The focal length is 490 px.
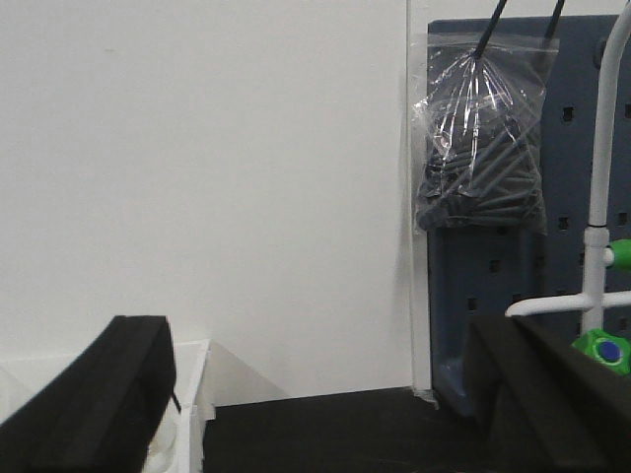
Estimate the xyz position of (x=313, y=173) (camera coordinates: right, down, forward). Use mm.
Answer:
(0, -70, 707)

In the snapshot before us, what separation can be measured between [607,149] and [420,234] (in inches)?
10.01

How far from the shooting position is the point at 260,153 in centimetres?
69.3

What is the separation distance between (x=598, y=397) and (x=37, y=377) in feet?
2.656

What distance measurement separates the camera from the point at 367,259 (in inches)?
29.19

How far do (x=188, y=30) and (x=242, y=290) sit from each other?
1.225 feet

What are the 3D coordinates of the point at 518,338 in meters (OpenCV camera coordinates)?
(0.043, 0.024, 0.101)

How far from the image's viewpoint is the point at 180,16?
647mm

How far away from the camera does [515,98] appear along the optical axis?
0.649 metres

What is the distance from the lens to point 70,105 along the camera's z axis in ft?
2.153

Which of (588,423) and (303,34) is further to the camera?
(303,34)

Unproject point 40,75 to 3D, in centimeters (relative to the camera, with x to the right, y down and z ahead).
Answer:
(-35.7, -19.4, 64.5)

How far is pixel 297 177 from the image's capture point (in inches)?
27.78

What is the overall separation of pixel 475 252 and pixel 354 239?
0.179m

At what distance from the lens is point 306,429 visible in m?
0.696

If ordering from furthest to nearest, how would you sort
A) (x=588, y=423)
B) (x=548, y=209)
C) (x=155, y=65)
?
(x=548, y=209)
(x=155, y=65)
(x=588, y=423)

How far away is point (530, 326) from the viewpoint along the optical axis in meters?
0.103

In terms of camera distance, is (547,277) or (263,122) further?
(547,277)

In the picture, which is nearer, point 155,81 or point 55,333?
point 155,81

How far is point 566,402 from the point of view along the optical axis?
0.083m

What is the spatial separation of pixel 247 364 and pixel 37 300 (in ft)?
1.047

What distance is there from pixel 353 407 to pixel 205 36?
576mm

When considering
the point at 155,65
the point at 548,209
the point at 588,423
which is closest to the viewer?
the point at 588,423
